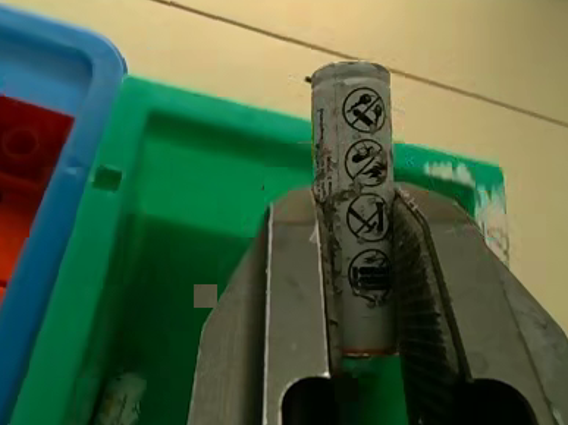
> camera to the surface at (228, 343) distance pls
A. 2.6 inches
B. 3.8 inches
A
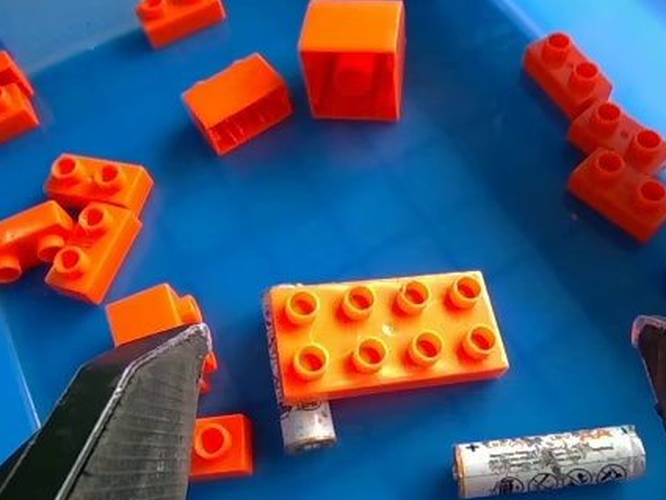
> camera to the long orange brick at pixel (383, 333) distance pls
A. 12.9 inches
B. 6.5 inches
B
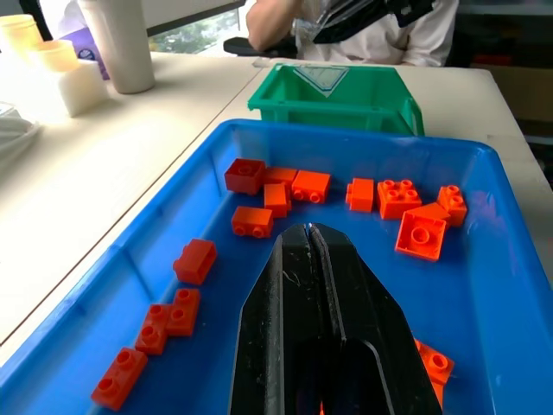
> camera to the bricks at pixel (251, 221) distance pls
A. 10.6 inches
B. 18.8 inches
A
